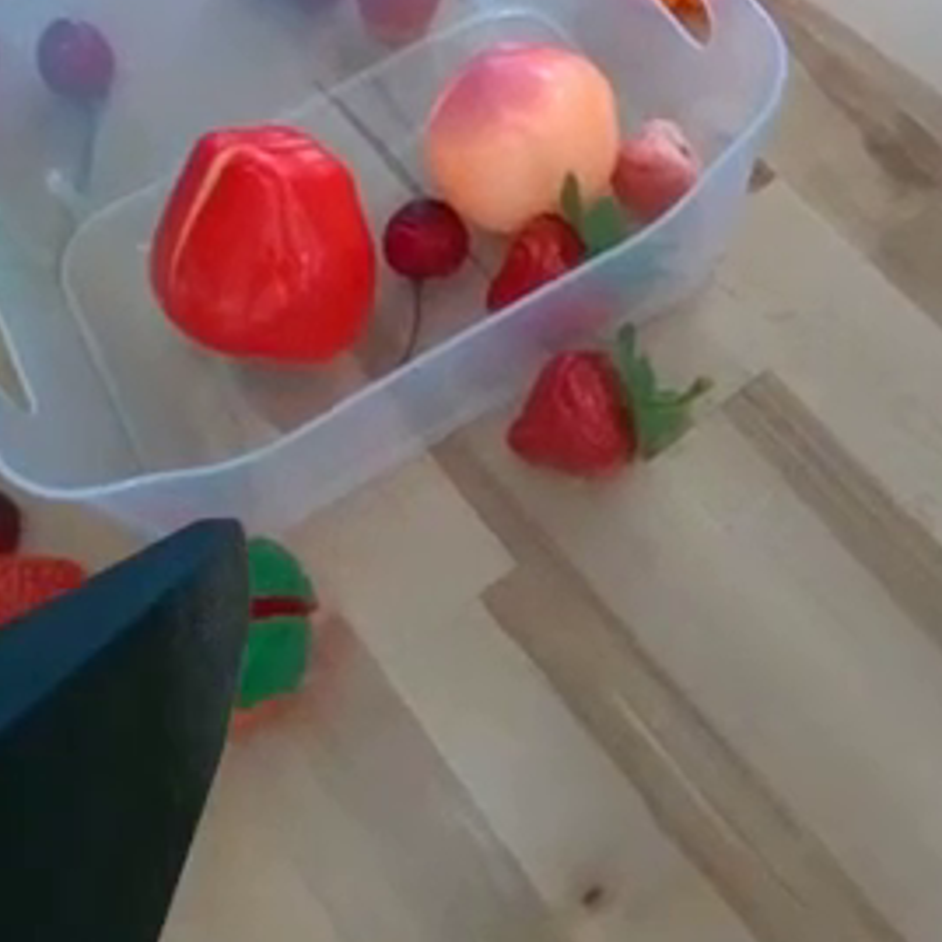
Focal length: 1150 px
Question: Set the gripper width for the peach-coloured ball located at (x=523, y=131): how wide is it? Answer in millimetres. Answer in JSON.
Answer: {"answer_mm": 55}

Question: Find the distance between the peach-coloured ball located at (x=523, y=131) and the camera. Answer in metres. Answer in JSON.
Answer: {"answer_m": 0.302}

